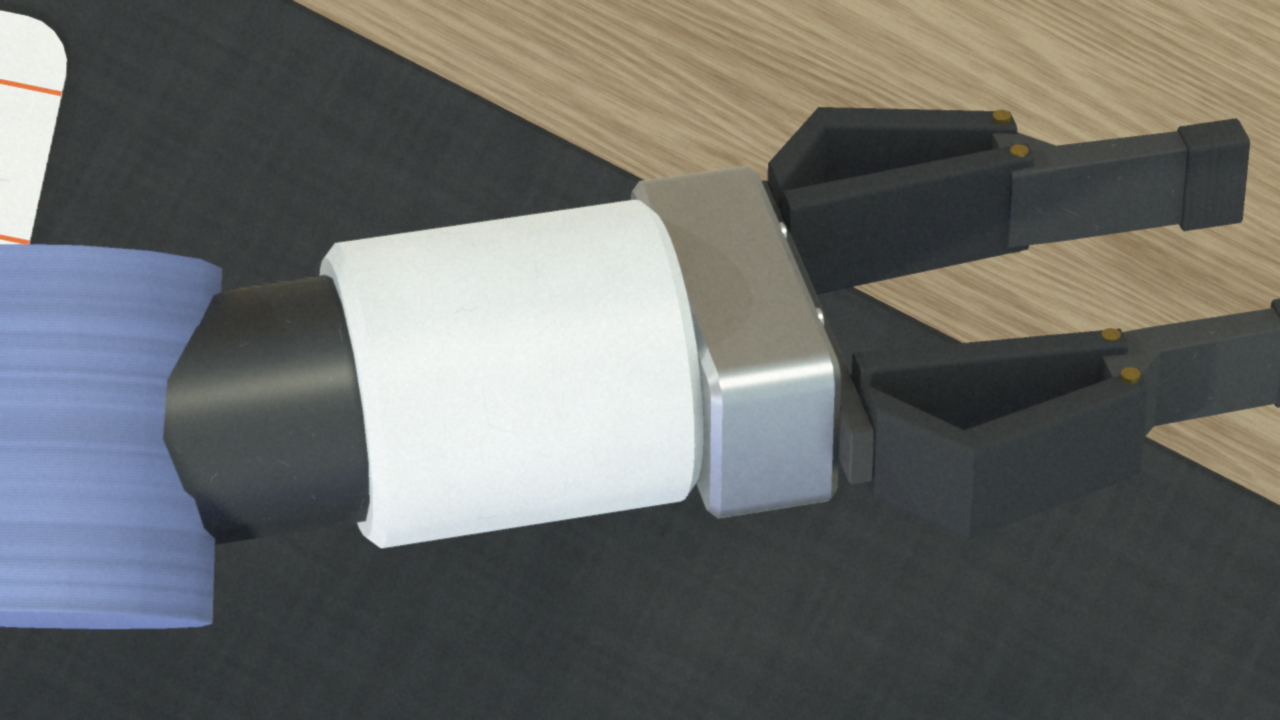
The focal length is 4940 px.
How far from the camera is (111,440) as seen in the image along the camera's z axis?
44.18 inches

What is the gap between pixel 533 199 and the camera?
140.0cm

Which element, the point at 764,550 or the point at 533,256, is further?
the point at 764,550

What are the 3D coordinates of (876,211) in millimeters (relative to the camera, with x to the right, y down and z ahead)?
(58, -36, 1211)

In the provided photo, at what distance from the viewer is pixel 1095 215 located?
123.1 cm

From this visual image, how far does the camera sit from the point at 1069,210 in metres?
1.228

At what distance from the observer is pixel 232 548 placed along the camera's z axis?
1387 millimetres

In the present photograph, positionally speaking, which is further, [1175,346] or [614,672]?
[614,672]

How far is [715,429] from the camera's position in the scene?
3.762 feet

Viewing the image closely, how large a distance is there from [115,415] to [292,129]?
0.288 m

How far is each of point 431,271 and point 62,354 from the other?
8.9cm

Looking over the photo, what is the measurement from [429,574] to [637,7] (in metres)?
0.869

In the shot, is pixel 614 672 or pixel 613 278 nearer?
pixel 613 278

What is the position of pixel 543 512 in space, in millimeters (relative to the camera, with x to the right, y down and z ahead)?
(-23, 36, 1162)

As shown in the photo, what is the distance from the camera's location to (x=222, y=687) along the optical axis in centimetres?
138.3

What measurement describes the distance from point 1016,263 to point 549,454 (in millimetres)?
1093

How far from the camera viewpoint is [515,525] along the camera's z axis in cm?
116.8

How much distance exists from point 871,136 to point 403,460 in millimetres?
166

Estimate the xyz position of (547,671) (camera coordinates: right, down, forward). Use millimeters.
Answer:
(-26, 87, 1386)

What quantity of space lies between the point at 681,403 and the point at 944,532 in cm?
26.0

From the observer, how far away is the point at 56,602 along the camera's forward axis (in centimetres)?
111.4
